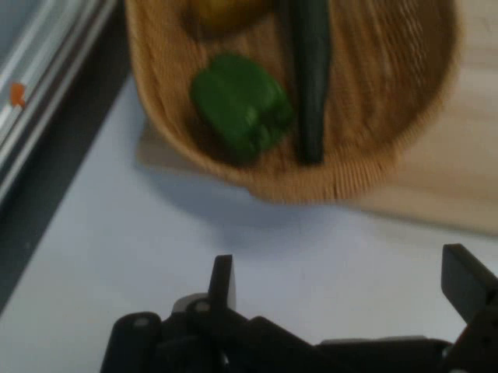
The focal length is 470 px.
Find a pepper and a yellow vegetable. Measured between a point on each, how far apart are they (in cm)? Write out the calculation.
Pepper: pixel (242, 105), depth ≈ 37.2 cm
Yellow vegetable: pixel (222, 12), depth ≈ 43.2 cm
Gap across the image ≈ 9.7 cm
Depth gap = 43.2 - 37.2 = 6.0 cm
Total distance = √(gap across the image² + depth gap²) = √(9.7² + 6.0²) = 11.4 cm
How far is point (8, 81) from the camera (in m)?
0.470
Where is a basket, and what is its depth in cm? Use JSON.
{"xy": [373, 175], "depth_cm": 34.6}
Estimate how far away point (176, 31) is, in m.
0.452
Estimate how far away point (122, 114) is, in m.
0.478
